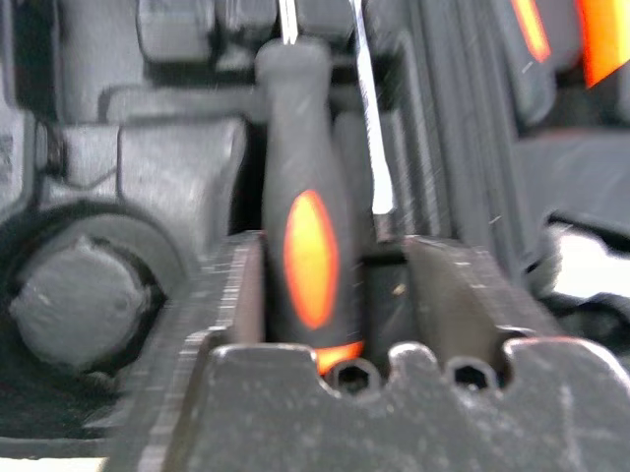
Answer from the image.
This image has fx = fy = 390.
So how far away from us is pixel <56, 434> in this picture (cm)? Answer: 8.4 cm.
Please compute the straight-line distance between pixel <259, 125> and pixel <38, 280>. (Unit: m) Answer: 0.073 m.
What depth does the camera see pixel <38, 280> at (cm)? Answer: 9.7 cm.
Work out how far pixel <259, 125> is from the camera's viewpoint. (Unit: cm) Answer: 11.9 cm.
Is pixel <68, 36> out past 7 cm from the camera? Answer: Yes.
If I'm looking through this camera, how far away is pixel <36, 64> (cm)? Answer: 11.2 cm.
